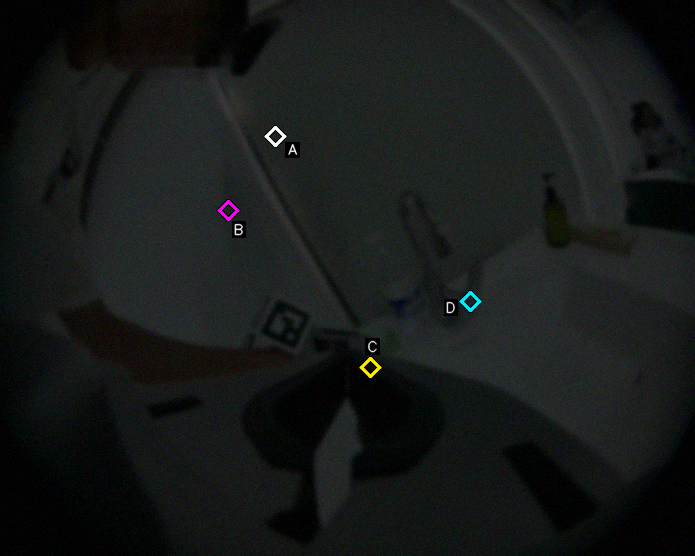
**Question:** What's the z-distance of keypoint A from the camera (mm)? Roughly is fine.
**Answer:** ~448 millimeters

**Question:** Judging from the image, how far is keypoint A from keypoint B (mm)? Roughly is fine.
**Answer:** ~351 millimeters

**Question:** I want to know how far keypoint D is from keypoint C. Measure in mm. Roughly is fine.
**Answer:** ~224 millimeters

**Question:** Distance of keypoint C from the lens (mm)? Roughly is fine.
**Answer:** ~82 millimeters

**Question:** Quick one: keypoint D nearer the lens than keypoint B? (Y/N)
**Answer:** Y

